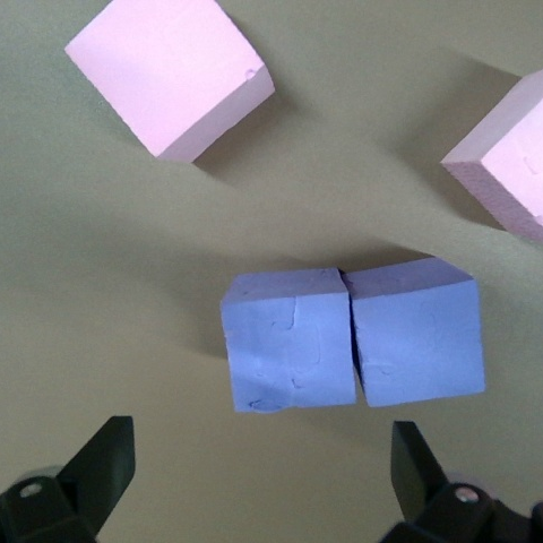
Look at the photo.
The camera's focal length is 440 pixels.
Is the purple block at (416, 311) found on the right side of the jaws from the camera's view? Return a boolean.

true

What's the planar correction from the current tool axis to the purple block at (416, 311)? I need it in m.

right by 0.071 metres, then up by 0.041 metres

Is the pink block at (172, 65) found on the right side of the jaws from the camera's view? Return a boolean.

false

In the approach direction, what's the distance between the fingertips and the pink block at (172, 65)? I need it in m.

0.035 metres

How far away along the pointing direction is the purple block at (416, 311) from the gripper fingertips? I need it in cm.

5.0 centimetres

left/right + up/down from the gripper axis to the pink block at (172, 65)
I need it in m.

left by 0.040 metres, then up by 0.150 metres

